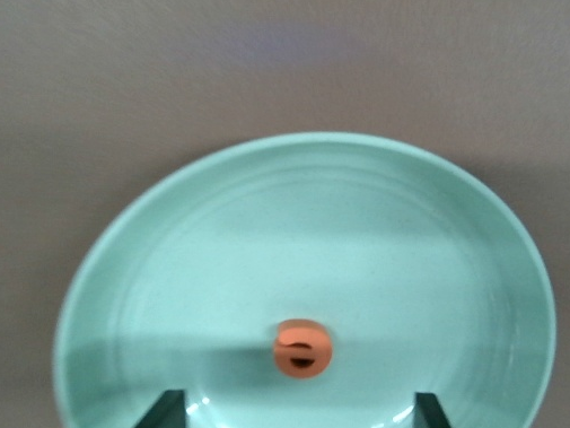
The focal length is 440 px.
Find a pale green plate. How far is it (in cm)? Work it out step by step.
Pixel: (308, 225)
Edge pixels: (58, 325), (555, 325)
Apparent size = 555 − 58 = 497 px
True size ≈ 19.1 cm
Depth = focal length × true size ÷ apparent size = 440 × 19.1 ÷ 497 = 16.9 cm
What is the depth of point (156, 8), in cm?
15.0
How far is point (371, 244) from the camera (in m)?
0.181
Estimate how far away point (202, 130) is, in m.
0.165
